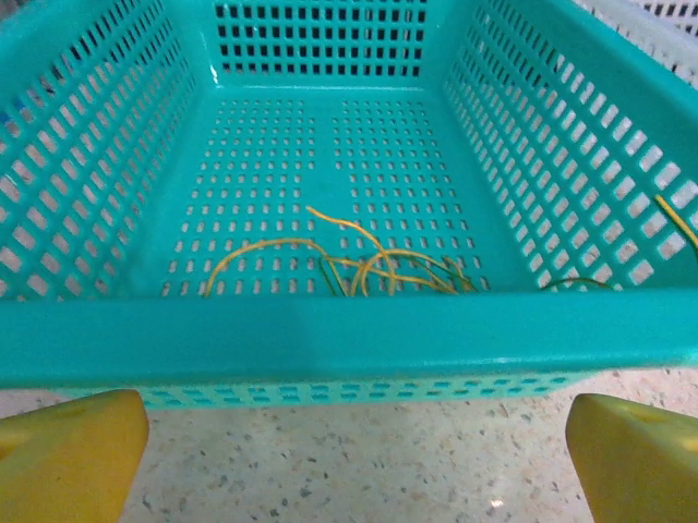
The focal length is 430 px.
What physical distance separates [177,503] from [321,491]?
1.99 inches

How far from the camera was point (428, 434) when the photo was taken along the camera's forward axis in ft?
0.55

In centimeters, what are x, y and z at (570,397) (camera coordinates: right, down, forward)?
(9.6, 5.9, 18.1)

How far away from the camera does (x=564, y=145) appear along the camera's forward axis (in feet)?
0.67

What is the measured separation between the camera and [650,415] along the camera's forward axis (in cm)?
7.8

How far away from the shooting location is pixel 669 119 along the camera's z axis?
155mm

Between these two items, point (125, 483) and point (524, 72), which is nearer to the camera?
point (125, 483)

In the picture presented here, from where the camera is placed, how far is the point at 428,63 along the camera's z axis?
0.34 m

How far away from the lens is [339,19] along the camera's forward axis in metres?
0.32

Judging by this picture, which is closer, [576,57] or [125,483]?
[125,483]

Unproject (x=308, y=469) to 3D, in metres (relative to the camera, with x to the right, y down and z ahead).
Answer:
(-0.015, 0.078, 0.158)

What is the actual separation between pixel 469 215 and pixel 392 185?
5.2 centimetres

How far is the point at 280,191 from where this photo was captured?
266 mm

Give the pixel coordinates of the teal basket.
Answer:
[328, 338]

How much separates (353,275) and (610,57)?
15.2 cm

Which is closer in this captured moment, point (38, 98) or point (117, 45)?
point (38, 98)

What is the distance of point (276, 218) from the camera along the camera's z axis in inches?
9.69

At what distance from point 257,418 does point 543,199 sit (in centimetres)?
17.0
